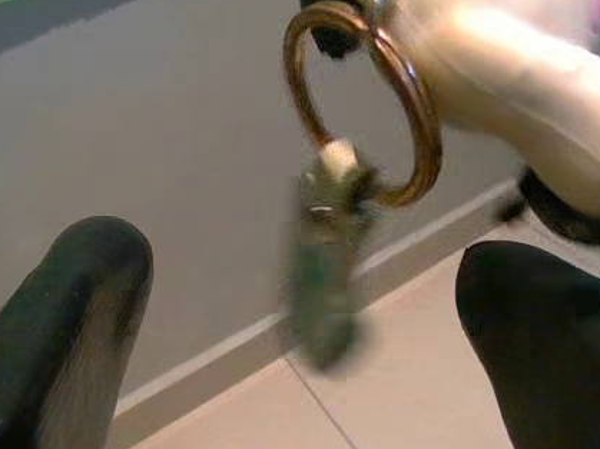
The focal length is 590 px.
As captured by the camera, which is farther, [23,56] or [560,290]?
[23,56]

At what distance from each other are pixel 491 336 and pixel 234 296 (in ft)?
2.540

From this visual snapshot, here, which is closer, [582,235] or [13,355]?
[13,355]

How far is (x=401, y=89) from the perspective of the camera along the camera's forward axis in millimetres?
87

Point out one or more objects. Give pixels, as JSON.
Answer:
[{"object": "brass ring", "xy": [364, 97]}, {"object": "keys", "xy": [331, 249]}]

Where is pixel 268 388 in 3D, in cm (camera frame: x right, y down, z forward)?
(-5.0, 25.4, 91.5)

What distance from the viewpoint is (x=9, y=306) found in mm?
69

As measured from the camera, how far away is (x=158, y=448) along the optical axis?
2.837ft

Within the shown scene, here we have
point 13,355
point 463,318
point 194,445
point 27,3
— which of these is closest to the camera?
point 13,355

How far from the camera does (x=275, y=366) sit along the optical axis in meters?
0.936

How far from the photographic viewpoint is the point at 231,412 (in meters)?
0.895

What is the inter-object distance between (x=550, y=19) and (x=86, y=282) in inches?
2.82

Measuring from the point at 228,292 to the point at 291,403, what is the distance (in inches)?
8.05

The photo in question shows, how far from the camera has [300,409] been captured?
2.932 feet

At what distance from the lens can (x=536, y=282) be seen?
8.3 cm

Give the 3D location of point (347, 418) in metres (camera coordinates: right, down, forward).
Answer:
(0.068, 0.287, 0.881)

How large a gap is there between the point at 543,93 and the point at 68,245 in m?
0.069

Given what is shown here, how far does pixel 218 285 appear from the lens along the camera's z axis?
0.821 metres
